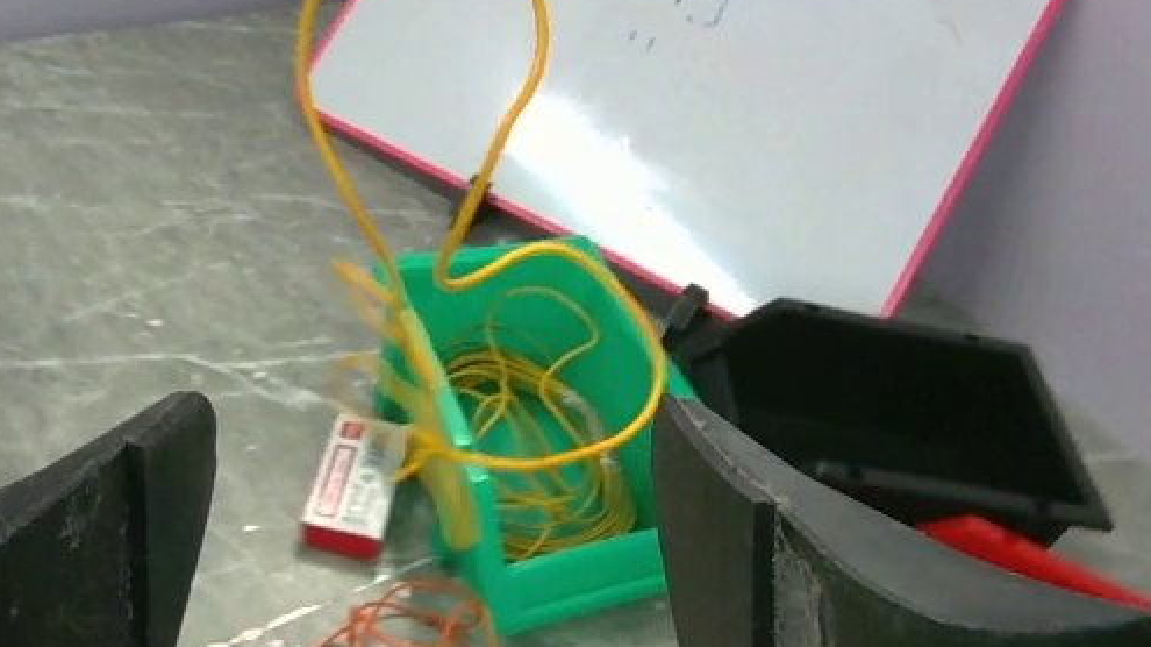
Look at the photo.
Question: Can the hand, opened 2 centimeters, get around the small red-and-white box at pixel [345, 520]? Yes or no?
Answer: no

Question: Please compare the small red-and-white box at pixel [345, 520] and the whiteboard at pixel [803, 8] and say which is nearer to the camera.
Answer: the small red-and-white box

Question: What's the range from the camera to the black bin at pixel [905, 410], in cm?
Answer: 56.8 centimeters

